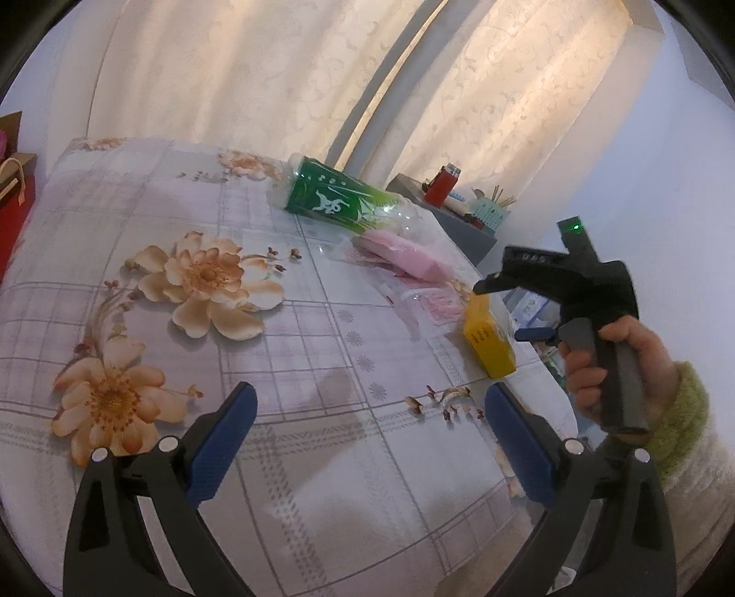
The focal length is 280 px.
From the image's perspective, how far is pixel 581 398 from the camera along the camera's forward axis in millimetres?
157

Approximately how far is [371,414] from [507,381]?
20.5cm

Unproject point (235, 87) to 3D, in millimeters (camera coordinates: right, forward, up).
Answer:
(-453, 670, 757)

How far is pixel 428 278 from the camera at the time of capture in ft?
1.14

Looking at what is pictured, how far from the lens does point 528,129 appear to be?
3.703ft

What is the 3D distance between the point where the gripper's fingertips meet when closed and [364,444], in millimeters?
68

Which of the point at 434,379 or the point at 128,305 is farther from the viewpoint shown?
the point at 434,379

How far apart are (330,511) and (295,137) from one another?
110.5cm

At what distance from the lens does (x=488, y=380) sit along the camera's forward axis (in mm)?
288

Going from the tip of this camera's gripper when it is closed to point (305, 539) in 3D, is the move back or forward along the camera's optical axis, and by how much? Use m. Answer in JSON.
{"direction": "back", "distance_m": 0.021}

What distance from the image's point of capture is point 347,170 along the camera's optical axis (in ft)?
3.45

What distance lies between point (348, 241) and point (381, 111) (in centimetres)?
84.1

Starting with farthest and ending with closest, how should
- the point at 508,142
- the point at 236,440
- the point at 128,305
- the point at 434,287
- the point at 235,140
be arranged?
the point at 508,142
the point at 235,140
the point at 434,287
the point at 128,305
the point at 236,440

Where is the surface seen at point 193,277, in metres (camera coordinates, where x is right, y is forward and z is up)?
(-0.138, 0.194, 0.024)

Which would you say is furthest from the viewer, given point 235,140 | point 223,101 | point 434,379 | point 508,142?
point 508,142

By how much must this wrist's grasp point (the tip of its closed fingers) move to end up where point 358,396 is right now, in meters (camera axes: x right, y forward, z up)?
(-0.006, 0.067, -0.029)

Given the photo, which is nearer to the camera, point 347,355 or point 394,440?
point 394,440

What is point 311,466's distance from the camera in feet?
0.47

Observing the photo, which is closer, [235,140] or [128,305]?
[128,305]

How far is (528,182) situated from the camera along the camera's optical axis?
1.26 m

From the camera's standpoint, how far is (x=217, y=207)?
27.1 centimetres

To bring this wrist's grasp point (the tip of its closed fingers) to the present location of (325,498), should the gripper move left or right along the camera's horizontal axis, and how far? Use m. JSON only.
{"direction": "left", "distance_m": 0.024}

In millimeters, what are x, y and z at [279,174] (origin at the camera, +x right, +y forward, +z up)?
(-141, 402, 215)

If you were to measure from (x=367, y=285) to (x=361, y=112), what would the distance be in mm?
939

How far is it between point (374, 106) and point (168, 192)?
92.9 centimetres

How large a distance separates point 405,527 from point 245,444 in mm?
111

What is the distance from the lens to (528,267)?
0.705ft
